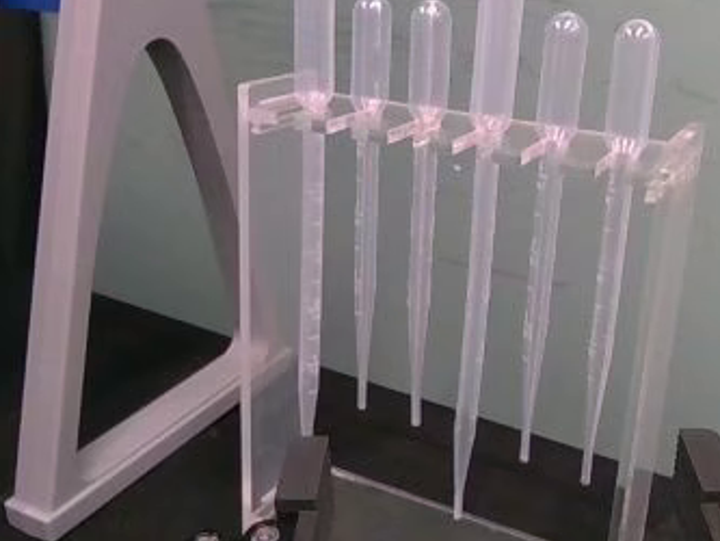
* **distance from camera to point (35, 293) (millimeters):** 359
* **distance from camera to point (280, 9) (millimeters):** 805
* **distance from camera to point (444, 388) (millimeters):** 863
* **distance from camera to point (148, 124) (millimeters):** 942
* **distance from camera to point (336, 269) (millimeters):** 878
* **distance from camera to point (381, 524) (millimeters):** 373
